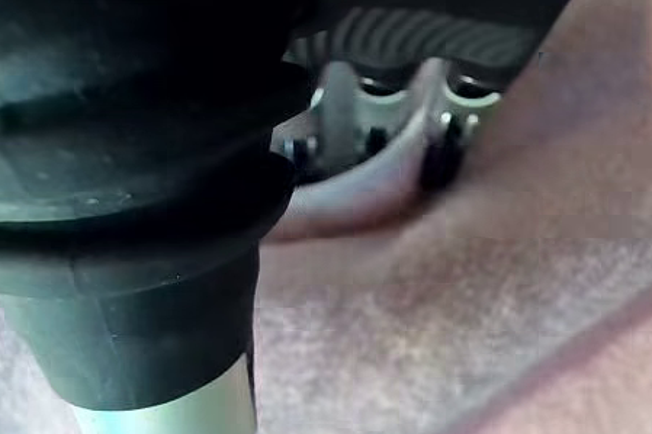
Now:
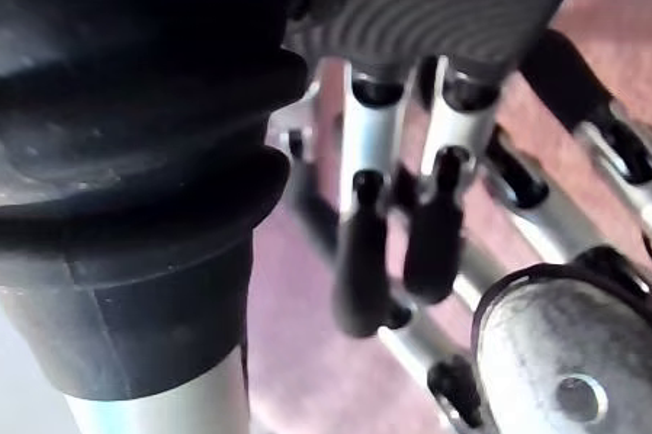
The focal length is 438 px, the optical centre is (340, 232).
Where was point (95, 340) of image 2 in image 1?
on the gripper
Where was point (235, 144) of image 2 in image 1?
on the gripper
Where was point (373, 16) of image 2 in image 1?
on the gripper
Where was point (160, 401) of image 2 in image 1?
on the gripper
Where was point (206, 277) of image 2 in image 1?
on the gripper
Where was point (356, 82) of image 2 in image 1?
on the gripper
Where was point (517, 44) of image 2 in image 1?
on the gripper
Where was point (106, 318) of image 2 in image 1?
on the gripper
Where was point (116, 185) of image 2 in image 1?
on the gripper
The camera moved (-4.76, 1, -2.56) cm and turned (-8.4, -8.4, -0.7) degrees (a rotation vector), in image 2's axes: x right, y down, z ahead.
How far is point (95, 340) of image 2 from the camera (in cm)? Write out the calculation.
Match in image 1: it moves with the camera, so can't triangulate
Depth ≈ 6.8 cm
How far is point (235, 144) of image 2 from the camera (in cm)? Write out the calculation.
Match in image 1: it moves with the camera, so can't triangulate
Depth ≈ 6.4 cm
